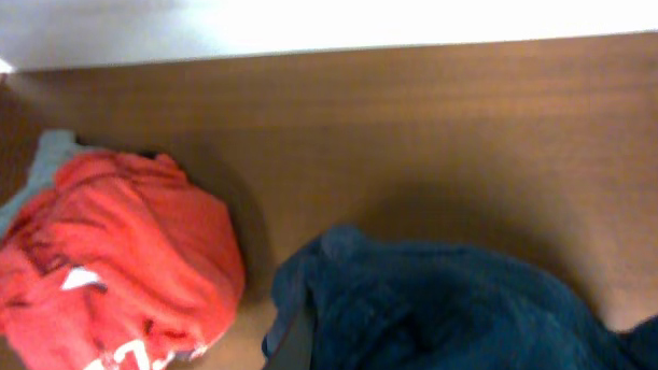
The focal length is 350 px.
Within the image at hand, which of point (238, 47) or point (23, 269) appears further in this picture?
point (238, 47)

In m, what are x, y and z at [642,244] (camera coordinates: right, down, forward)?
(0.422, 0.081, 0.462)

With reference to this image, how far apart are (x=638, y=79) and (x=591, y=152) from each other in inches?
6.18

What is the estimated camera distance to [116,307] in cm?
40.8

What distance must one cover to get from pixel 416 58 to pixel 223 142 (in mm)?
356

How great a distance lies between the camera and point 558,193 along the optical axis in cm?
49.6

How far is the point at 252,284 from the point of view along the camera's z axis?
500mm

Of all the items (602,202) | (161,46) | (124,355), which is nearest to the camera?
(124,355)

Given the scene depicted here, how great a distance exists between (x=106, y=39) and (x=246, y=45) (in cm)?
24.0

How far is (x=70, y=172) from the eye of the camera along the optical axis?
1.568 ft

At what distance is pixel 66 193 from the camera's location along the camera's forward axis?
1.511 ft

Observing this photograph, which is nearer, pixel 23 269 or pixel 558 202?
pixel 23 269

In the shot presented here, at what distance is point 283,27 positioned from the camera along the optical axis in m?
0.574

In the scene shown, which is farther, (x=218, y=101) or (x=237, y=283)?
(x=218, y=101)

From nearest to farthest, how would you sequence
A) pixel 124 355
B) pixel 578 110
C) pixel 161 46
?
pixel 124 355, pixel 578 110, pixel 161 46

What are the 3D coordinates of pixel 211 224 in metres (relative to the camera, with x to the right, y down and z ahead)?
(-0.163, 0.055, 0.488)

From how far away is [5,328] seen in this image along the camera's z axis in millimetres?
443

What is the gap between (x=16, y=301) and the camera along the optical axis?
1.418 feet

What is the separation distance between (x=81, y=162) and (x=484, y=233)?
22.42 inches

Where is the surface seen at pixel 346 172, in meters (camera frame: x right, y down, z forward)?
(0.027, -0.019, 0.540)

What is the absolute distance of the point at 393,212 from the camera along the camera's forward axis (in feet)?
1.682

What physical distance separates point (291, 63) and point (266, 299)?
39.7 cm

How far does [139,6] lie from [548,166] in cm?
66.6
